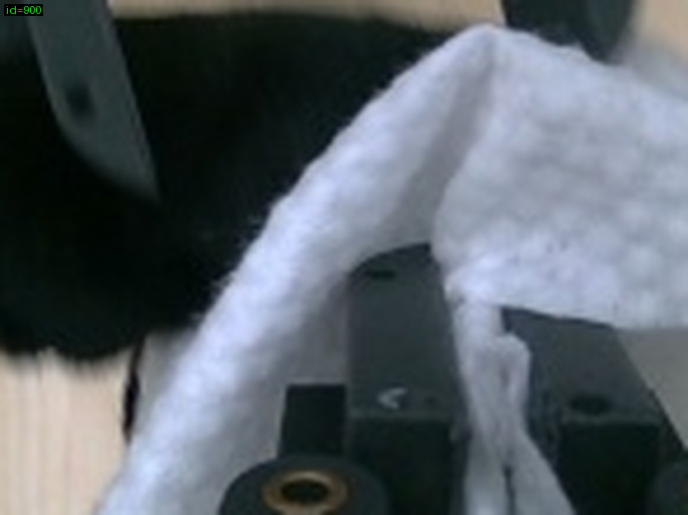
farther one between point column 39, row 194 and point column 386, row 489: Point column 39, row 194.
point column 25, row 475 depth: 9.8 inches.
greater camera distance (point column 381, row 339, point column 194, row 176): Point column 194, row 176.
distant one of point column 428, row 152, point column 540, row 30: Point column 540, row 30.
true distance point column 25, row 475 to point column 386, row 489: 7.7 inches.
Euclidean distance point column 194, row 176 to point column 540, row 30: 2.0 inches.
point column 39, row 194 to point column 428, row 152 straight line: 2.3 inches.
